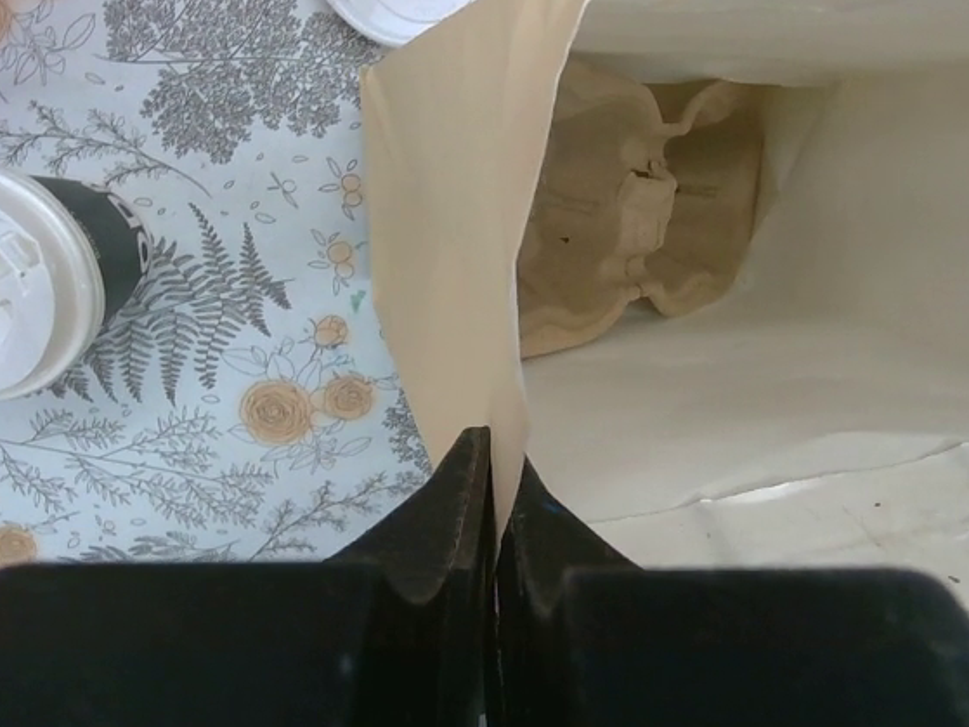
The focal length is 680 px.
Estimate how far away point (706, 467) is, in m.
0.214
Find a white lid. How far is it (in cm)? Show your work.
Location: (28, 287)
Endpoints: (30, 179), (30, 391)
Size in pixels = 391 − 179 = 212 px
Physical size ≈ 7.7 cm
Depth = focal length × physical size ÷ size in pixels = 680 × 7.7 ÷ 212 = 24.7 cm
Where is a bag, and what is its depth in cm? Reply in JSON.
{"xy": [860, 408], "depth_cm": 23.2}
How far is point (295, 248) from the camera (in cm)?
35.8
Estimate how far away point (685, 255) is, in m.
0.323
